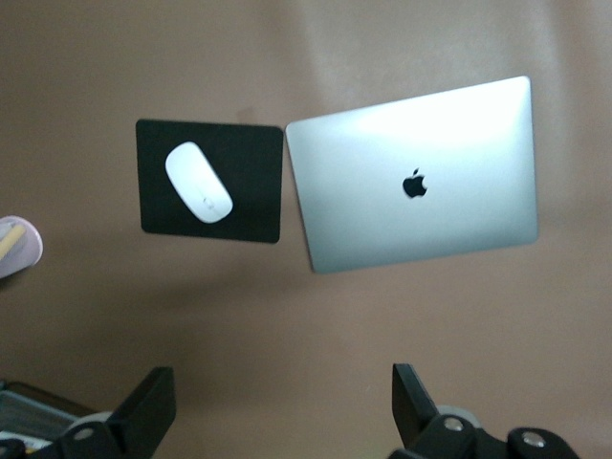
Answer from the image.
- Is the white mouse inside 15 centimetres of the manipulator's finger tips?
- No.
